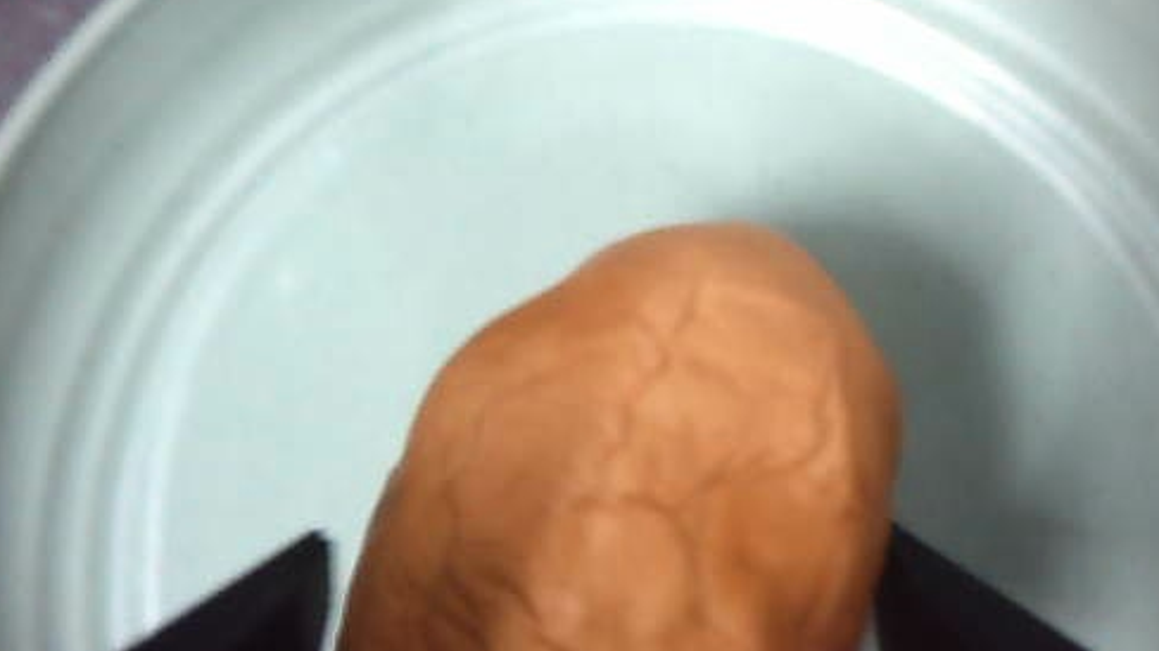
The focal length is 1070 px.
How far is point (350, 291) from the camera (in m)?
0.159
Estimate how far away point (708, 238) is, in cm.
10.0
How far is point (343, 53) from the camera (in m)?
0.156
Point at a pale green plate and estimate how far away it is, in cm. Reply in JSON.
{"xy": [556, 13], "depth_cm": 15.3}
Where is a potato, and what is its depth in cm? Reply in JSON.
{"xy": [609, 604], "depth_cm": 8.4}
